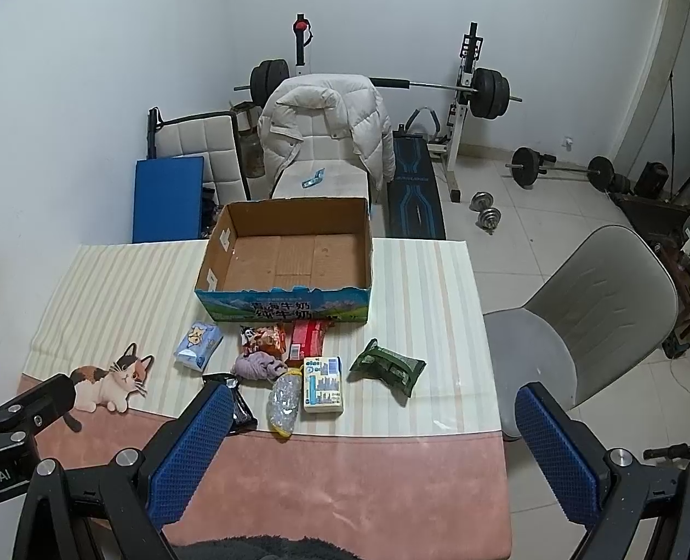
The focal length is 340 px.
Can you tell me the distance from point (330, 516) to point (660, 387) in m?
1.74

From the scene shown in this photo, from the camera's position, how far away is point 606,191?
1.95 meters

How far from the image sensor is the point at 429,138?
2032 millimetres

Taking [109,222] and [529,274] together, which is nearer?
[109,222]

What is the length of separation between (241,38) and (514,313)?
2048 mm

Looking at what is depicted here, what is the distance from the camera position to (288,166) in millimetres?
1454

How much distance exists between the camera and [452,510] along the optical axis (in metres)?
0.42

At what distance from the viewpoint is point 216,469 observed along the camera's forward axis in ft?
1.54

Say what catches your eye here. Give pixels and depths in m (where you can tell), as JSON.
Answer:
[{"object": "white-blue pack", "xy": [323, 384], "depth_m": 0.531}, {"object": "clear beaded bag", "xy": [285, 402]}, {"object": "green pack", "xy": [388, 366], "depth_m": 0.551}, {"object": "purple cloth", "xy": [259, 366], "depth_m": 0.550}, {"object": "light blue tissue pack", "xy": [197, 346], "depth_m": 0.586}, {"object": "black pouch", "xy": [237, 406]}]

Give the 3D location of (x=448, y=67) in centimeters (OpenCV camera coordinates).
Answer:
(59.3, -130.2, 168.7)

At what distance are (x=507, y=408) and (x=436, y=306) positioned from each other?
1.251ft

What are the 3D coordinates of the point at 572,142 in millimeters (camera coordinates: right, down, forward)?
(1642, -1035, 1925)

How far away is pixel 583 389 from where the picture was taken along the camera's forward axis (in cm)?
74.7

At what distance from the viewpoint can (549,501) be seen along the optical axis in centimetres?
86.1

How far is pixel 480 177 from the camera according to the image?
6.668 feet

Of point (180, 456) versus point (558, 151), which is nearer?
point (180, 456)

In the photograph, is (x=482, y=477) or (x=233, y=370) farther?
(x=233, y=370)

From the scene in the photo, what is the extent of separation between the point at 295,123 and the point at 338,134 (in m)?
0.20
